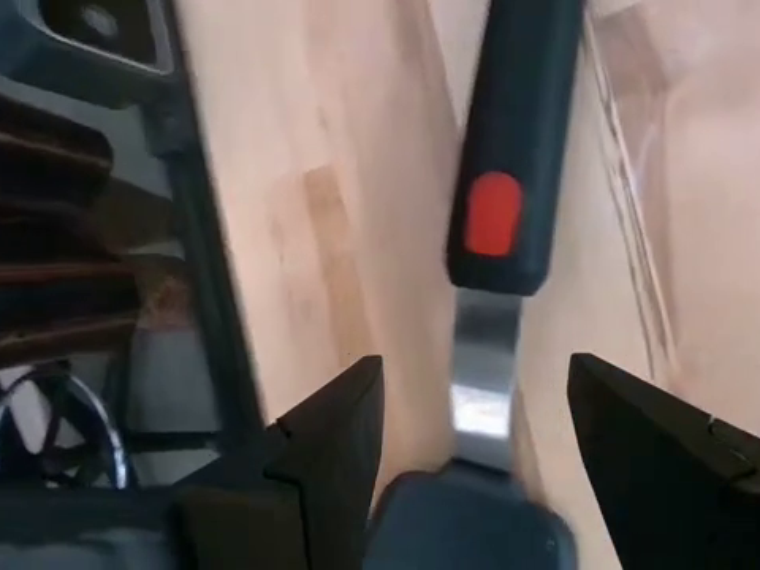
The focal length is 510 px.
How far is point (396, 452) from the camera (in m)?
0.168
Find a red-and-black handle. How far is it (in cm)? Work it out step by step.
Pixel: (515, 143)
Endpoints: (464, 136), (565, 150)
Size in the image = sqrt((565 - 464)^2 + (150 - 136)^2) = 102 px
Real size: about 2.4 cm
Depth = focal length * real size / size in the image = 510 * 2.4 / 102 = 12.0 cm
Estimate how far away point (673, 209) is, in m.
0.133
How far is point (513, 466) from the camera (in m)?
0.153
